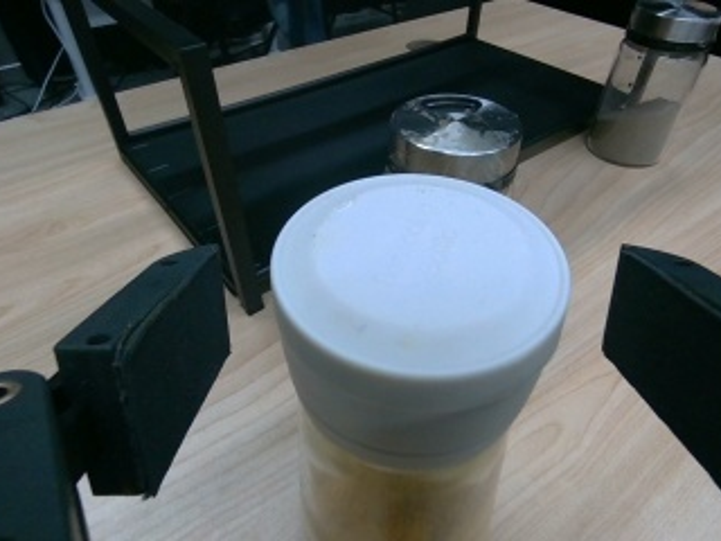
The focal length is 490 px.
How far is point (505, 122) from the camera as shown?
208mm

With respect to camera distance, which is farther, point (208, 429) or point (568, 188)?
point (568, 188)

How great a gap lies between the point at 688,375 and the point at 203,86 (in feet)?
0.605

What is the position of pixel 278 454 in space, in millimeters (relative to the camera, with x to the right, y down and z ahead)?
(-35, 79, 210)

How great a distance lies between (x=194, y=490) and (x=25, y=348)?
5.15 inches

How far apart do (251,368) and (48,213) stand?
0.219 metres

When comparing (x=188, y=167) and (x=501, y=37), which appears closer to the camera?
(x=188, y=167)

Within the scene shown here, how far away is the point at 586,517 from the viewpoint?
0.188 meters

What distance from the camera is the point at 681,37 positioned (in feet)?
1.062

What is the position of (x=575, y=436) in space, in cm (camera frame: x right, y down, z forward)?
(9.6, 7.4, 21.4)

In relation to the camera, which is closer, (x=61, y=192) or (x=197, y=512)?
(x=197, y=512)

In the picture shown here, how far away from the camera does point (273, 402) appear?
9.02 inches

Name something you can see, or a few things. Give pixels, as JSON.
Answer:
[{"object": "jar", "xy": [417, 280]}]

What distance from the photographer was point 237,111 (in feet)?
1.437

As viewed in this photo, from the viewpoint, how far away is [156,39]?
0.199 m

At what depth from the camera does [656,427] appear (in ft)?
0.708

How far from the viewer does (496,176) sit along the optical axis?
0.200 meters
